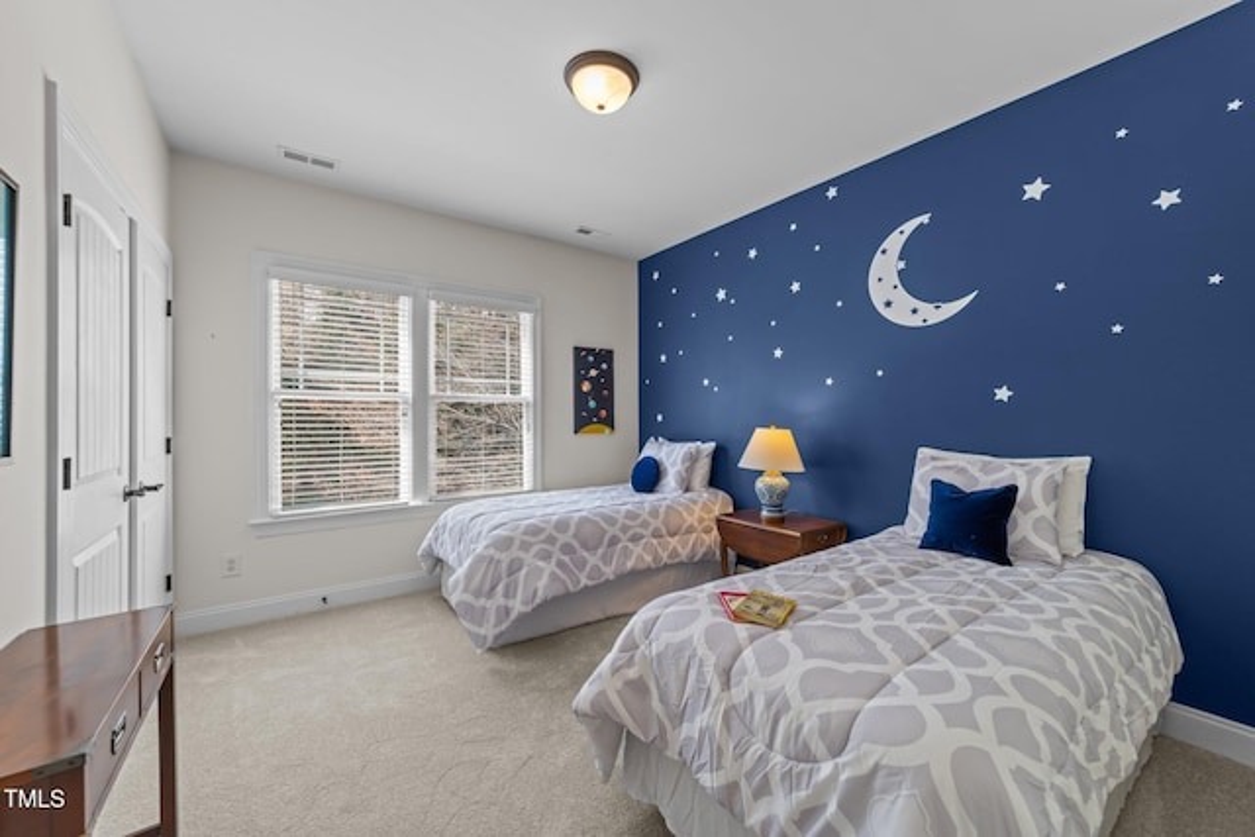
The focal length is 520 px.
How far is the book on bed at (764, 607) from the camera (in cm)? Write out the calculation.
Endpoints: (735, 603), (792, 615)
Physical size ≈ 17.6 cm
Size in the image = √((792 − 735)² + (615 − 603)²) = 58 px
Depth = focal length × physical size / size in the image = 520 × 17.6 / 58 = 157.8 cm
